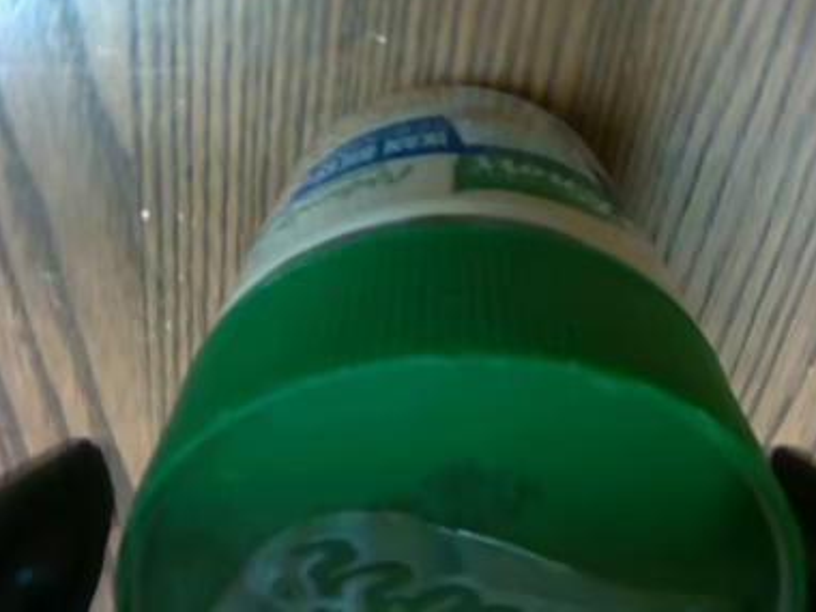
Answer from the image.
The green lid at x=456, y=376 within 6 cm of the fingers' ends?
Yes
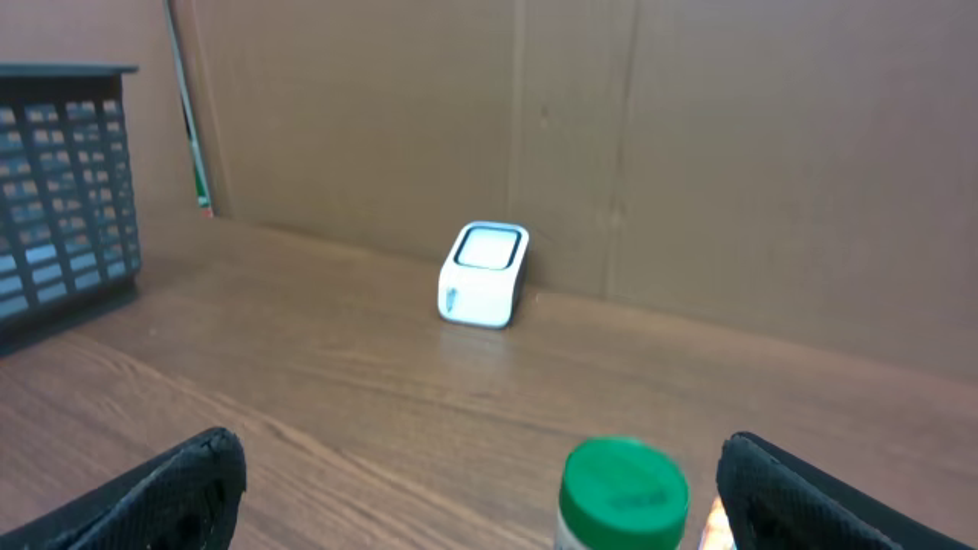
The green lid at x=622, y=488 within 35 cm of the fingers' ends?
Yes
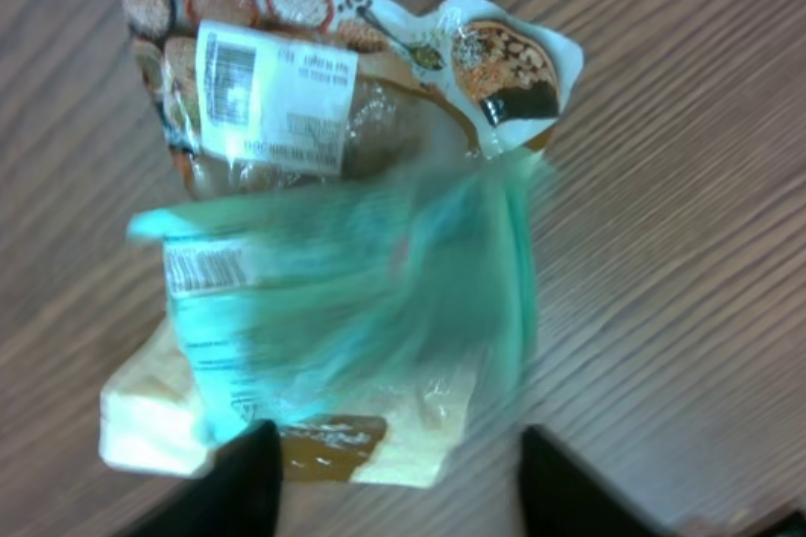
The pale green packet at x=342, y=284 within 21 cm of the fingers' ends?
Yes
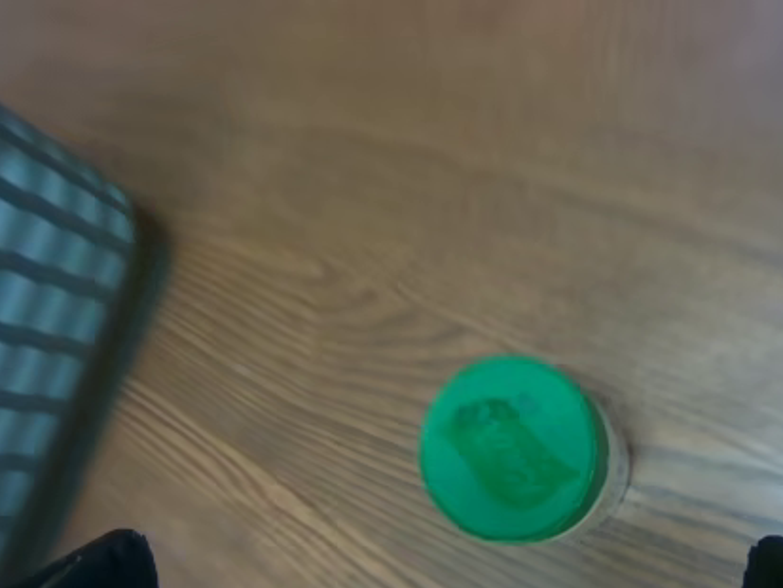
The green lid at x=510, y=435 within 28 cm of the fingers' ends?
Yes
